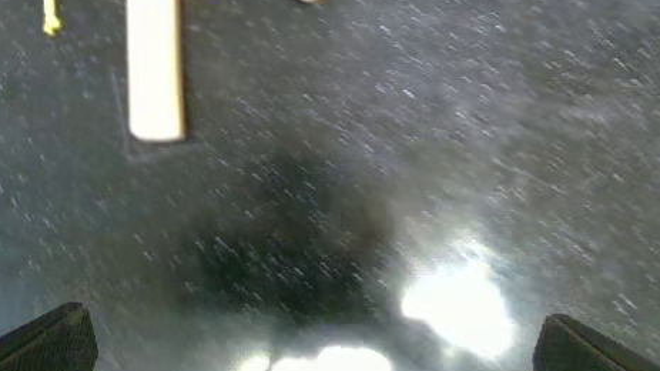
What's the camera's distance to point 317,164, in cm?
About 16.2 centimeters.
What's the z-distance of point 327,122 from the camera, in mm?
About 163 millimeters.
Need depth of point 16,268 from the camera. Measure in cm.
About 15.0 centimeters.
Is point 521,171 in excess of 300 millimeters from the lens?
No.
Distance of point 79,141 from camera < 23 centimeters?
Yes.
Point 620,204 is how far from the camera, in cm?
About 17.5 centimeters.
